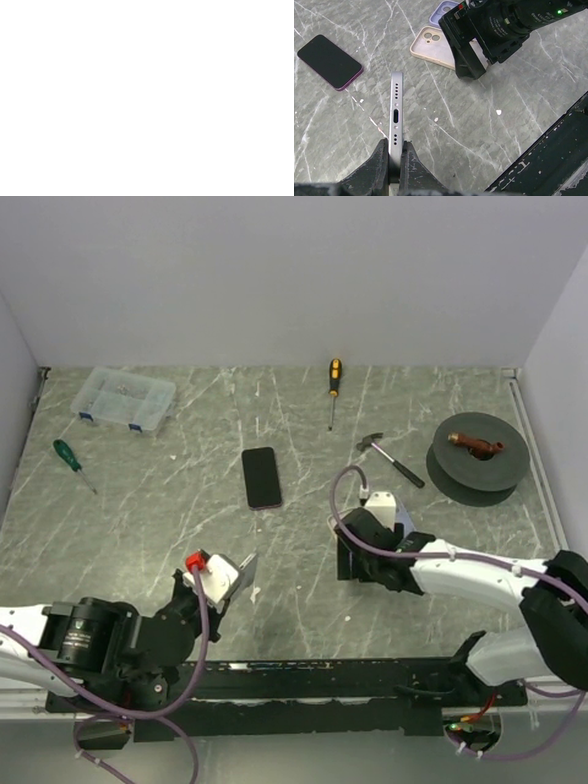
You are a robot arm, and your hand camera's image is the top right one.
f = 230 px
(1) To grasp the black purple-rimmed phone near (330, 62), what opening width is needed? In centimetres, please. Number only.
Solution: 7.0
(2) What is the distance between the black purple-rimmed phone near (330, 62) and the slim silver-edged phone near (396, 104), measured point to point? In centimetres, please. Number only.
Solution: 37.0
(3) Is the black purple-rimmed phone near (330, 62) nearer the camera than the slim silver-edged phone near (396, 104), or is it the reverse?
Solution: slim silver-edged phone
